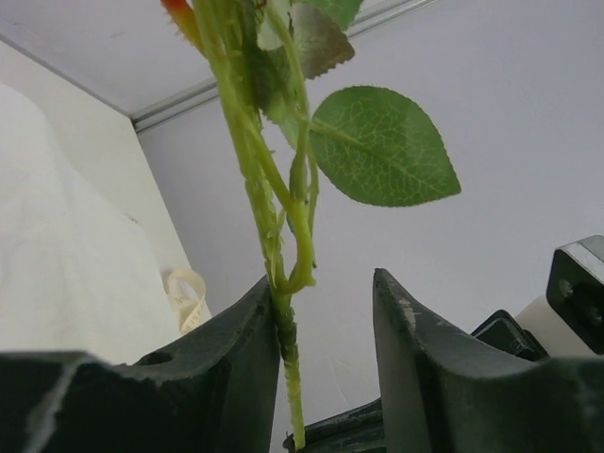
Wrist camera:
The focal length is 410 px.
what depth is pixel (47, 32) at
Tell me briefly.
Answer:
50.3 cm from the camera.
Give me the difference in range between pixel (116, 115) and pixel (237, 378), the first being farther. Tell me briefly.
Answer:
Just about 58.2 cm.
How far away does pixel (561, 139) sit from the point where this was shot? Tell me briefly.
Answer:
Estimated at 70.6 cm.
What is the depth value of pixel (422, 230)? Tell me briefly.
Answer:
Looks like 72.2 cm.
Measure pixel (485, 102) to pixel (116, 115), straight line. Tell me briefly.
Answer:
About 63.1 cm, straight-line.
What's the spatial distance between pixel (448, 206) and pixel (422, 230)? Tell me briefly.
Answer:
About 6.6 cm apart.
